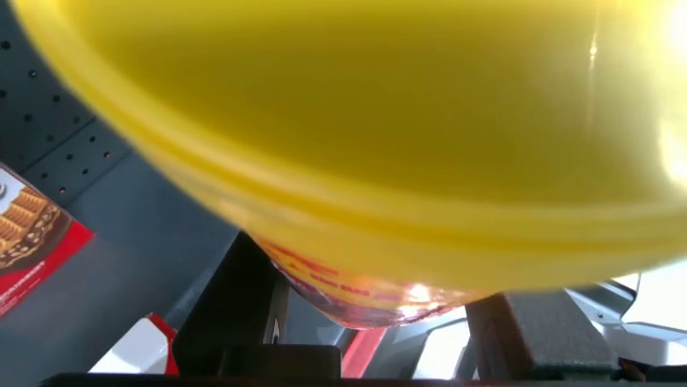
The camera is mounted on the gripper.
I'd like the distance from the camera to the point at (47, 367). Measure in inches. Roughly 10.7 inches.
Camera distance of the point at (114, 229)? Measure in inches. Roughly 13.0 inches.
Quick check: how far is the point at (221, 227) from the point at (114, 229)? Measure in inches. Roughly 3.8 inches.
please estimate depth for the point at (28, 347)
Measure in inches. Roughly 10.9 inches.
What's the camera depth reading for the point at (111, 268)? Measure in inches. Roughly 12.3 inches.
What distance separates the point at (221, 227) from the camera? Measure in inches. Roughly 13.3 inches.
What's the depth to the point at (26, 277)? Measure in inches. Roughly 11.2 inches.
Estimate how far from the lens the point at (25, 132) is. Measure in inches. Roughly 11.1 inches.
